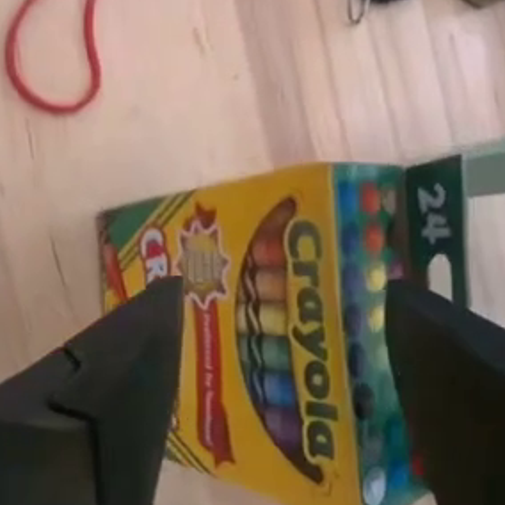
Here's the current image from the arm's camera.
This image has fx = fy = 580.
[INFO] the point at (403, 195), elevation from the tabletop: 4 inches.
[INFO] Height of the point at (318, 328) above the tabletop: 4 inches.
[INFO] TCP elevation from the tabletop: 4 inches.
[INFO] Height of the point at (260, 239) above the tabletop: 3 inches.
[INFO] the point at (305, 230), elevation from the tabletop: 4 inches.
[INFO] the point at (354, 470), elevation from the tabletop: 4 inches.
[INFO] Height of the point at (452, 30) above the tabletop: 0 inches.
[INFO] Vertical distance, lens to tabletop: 7 inches.
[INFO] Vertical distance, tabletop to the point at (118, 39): 0 inches.
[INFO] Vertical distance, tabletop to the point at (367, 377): 4 inches.
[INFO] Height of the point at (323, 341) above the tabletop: 4 inches.
